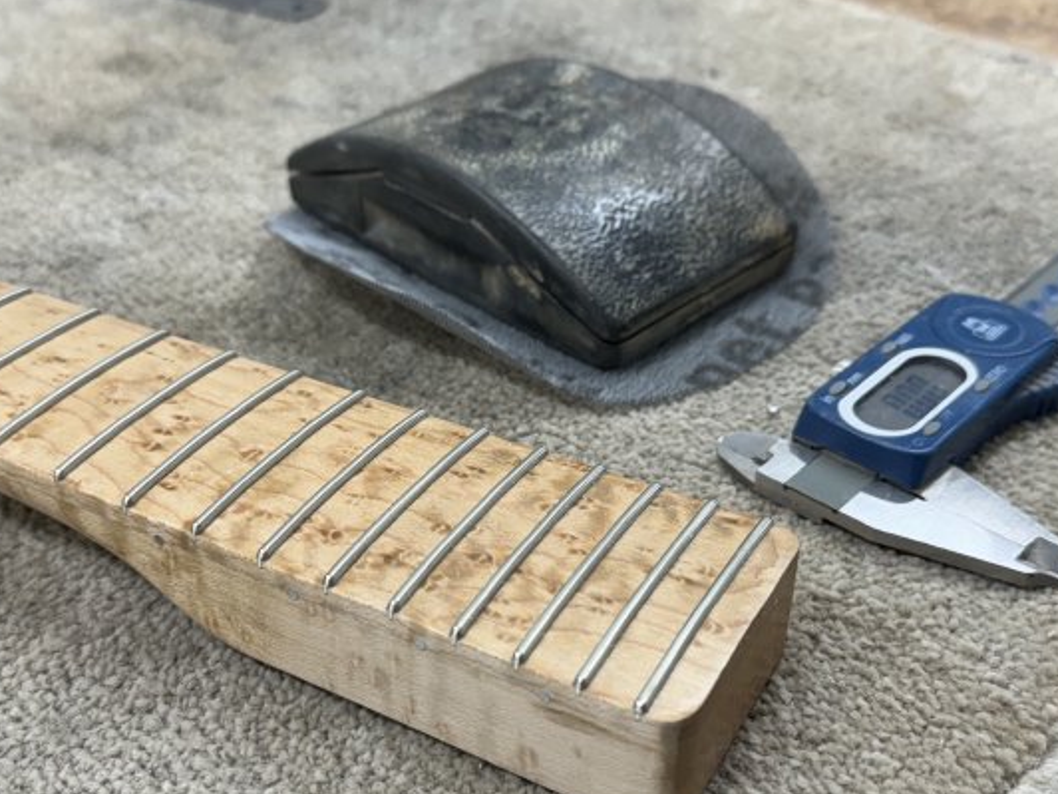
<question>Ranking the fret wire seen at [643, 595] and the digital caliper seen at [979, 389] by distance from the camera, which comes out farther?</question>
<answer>the digital caliper</answer>
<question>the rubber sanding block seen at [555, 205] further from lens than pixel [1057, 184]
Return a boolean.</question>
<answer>false</answer>
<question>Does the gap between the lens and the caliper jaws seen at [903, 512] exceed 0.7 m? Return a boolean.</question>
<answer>false</answer>
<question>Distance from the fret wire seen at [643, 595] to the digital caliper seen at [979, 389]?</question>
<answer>12.5 cm</answer>
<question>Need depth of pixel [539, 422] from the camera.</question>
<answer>54.1 cm</answer>
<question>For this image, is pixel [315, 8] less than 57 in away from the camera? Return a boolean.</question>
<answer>true</answer>
